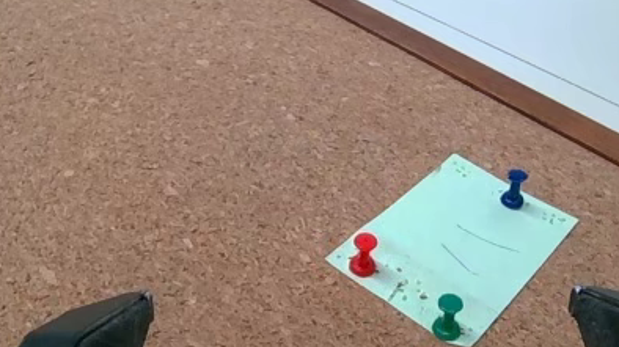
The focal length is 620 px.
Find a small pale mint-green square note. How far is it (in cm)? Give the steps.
Location: (451, 248)
Edge pixels: (401, 198), (517, 296)
Span in pixels = √((517 − 401)² + (296 − 198)²) = 152 px
Real span ≈ 5.1 cm
Depth = focal length × real span ÷ span in pixels = 620 × 5.1 ÷ 152 = 20.8 cm
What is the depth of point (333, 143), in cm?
23.0
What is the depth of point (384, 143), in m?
0.23
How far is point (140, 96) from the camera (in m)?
0.24
